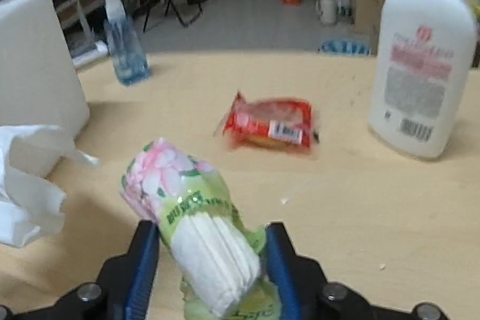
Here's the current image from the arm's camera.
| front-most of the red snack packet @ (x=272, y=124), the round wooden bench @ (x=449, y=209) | round wooden bench |
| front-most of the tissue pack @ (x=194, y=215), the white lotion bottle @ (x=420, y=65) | tissue pack |
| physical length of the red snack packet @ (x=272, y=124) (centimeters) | 8 |
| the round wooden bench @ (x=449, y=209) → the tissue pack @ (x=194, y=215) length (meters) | 0.22 |
